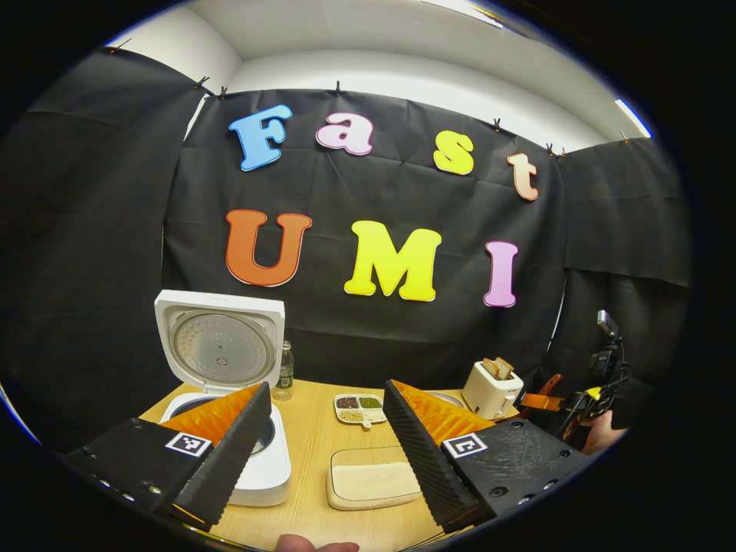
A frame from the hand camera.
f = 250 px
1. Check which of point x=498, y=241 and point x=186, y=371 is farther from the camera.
point x=498, y=241
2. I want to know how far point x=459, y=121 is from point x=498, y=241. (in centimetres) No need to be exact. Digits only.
63
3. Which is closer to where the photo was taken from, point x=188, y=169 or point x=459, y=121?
point x=188, y=169
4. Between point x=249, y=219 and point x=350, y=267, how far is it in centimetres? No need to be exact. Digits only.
42
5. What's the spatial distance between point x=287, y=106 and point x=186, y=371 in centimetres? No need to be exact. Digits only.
111
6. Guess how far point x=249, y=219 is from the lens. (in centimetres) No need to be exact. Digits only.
78
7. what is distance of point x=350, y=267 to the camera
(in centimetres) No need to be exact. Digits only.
85
